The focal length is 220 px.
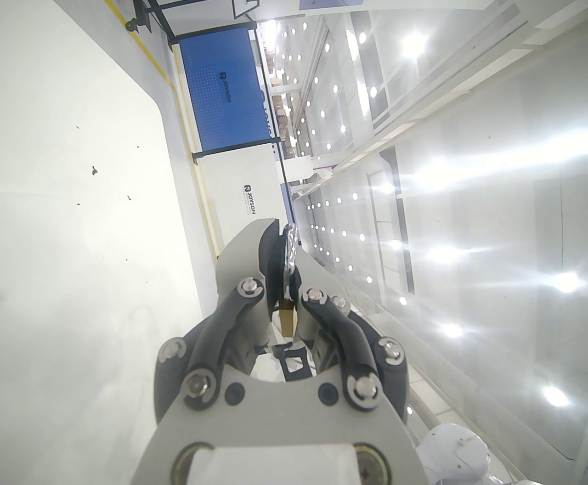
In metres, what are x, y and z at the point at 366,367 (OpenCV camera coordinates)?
(0.024, 0.038, 0.065)

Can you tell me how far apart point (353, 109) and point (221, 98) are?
11.239 ft

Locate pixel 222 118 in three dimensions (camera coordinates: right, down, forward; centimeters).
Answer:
(-80.8, -157.1, 275.4)

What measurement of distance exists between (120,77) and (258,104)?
2854 mm

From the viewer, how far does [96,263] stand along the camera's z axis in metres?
0.248

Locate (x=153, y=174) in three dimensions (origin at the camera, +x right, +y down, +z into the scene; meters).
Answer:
(-0.260, -0.131, 0.421)

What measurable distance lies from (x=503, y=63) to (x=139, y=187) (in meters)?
4.347

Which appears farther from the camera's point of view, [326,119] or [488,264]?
[326,119]

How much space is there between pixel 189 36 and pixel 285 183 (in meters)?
2.187

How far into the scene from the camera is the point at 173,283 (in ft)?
1.425

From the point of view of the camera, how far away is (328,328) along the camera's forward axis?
0.260 ft

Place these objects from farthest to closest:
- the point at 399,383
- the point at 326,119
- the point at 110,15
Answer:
1. the point at 326,119
2. the point at 110,15
3. the point at 399,383

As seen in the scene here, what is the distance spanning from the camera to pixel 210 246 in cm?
301.7

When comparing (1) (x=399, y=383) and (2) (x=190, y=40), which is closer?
(1) (x=399, y=383)

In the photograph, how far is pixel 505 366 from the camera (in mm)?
3370

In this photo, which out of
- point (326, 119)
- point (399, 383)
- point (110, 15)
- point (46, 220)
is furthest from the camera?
point (326, 119)

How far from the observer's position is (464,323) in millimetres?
3878

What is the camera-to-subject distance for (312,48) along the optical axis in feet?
16.618

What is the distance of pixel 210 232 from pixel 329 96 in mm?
4961

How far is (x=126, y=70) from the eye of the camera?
157.0 centimetres

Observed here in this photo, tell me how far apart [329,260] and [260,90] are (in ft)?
18.977

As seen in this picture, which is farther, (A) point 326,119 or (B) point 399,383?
(A) point 326,119

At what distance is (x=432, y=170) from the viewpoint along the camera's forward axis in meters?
3.873
